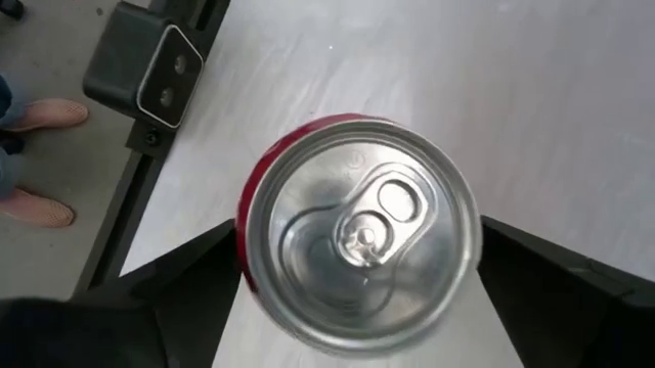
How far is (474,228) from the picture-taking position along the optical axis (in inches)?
2.86

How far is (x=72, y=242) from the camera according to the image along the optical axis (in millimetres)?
957

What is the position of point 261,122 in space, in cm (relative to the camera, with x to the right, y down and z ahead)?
(-3.9, -3.6, 19.8)

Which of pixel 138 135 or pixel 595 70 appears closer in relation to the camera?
pixel 138 135

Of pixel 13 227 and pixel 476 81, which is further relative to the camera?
pixel 13 227

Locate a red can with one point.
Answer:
(360, 237)

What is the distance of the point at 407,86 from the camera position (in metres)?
0.207

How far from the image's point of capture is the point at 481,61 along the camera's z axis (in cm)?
21.3

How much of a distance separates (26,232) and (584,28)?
4.288ft

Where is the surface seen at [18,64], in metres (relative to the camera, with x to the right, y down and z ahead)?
(-0.919, -0.351, 0.979)

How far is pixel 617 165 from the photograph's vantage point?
21.5 centimetres

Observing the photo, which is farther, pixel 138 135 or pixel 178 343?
pixel 138 135

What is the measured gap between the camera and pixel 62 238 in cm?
95.7

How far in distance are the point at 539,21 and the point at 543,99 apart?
2.07 inches

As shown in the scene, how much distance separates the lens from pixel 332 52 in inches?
8.06

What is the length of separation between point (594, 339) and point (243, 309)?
16.7 cm

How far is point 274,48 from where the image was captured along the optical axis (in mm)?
202

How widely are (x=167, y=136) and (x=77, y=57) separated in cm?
108.3
